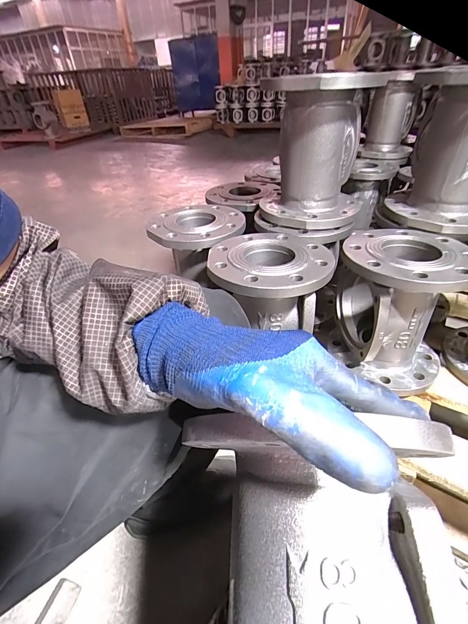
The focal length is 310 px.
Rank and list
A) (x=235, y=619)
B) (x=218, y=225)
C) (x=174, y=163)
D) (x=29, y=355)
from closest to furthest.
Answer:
1. (x=235, y=619)
2. (x=29, y=355)
3. (x=218, y=225)
4. (x=174, y=163)

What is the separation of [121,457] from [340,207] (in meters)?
0.54

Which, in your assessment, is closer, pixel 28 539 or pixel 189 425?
pixel 189 425

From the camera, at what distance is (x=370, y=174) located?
2.767 feet

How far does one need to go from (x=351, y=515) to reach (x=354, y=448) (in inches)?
2.82

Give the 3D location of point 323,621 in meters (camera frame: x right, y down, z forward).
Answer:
(0.046, 0.158, 0.158)

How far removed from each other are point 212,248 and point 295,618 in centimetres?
44.1

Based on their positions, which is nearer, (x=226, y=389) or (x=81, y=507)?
(x=226, y=389)

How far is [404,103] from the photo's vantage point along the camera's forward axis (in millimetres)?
891

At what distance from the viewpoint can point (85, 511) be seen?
0.27 metres

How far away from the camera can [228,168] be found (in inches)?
93.77

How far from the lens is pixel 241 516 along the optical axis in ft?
0.67

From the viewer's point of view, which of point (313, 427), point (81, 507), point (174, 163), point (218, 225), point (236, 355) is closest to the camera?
point (313, 427)

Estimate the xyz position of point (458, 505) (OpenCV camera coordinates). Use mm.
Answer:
(370, 318, 507)

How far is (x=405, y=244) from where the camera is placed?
49.4 cm

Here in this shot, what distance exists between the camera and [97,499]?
268 millimetres

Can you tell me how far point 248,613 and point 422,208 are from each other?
59.0 cm

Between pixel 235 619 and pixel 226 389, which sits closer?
pixel 226 389

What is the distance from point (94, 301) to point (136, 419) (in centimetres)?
10.5

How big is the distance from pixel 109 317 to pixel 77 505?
182mm

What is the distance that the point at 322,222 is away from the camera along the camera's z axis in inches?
21.13

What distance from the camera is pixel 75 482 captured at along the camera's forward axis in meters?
0.26

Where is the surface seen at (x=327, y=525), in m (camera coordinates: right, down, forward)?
(0.054, 0.122, 0.177)
